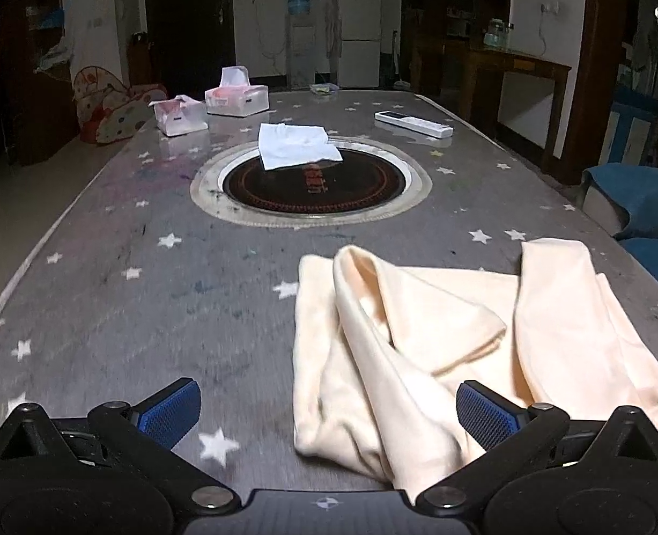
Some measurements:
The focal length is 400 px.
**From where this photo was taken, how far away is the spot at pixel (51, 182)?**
2.41m.

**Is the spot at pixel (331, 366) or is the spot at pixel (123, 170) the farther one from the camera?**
The spot at pixel (123, 170).

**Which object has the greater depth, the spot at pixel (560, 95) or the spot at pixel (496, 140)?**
The spot at pixel (496, 140).

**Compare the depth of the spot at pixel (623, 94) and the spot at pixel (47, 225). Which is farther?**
The spot at pixel (623, 94).

